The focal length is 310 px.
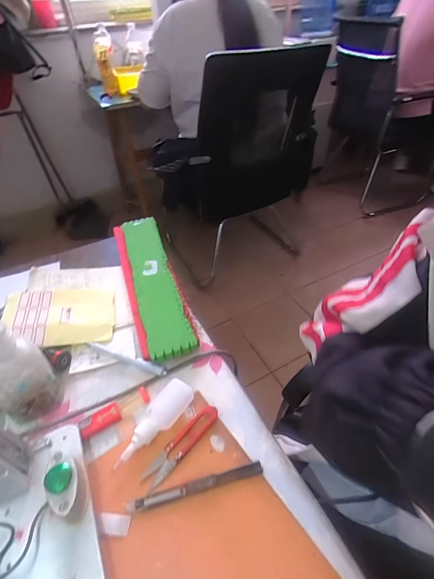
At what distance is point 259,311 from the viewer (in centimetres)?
142.9

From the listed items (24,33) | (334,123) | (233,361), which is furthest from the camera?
(334,123)

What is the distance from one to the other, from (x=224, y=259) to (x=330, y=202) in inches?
29.47

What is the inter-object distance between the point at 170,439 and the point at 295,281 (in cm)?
128.1

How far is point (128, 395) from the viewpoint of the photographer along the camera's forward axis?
39.2 centimetres

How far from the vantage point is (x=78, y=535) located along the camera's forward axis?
0.278 meters

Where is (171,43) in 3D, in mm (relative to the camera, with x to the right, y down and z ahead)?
(-136, -730, 928)

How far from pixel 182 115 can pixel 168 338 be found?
98.2cm

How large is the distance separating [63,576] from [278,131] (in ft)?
4.221

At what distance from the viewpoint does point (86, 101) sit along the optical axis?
1565 mm

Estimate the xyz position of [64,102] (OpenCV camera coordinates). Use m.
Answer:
(-0.741, -0.908, 1.520)

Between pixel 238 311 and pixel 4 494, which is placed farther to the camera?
pixel 238 311

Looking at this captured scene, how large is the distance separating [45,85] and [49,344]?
1.490m

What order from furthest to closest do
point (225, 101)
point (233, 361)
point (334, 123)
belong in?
point (334, 123) → point (225, 101) → point (233, 361)

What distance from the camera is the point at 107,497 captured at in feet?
1.006

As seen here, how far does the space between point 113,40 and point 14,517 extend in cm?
166.3

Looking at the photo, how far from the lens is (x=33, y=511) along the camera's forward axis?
11.44 inches

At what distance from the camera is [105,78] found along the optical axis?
135.8 centimetres

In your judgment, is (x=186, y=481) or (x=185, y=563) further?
(x=186, y=481)

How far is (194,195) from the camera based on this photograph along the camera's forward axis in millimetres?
1236

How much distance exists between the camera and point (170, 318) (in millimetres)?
448

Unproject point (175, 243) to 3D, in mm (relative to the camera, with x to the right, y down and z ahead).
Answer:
(-259, -286, 1956)

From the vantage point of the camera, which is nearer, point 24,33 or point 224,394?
point 224,394
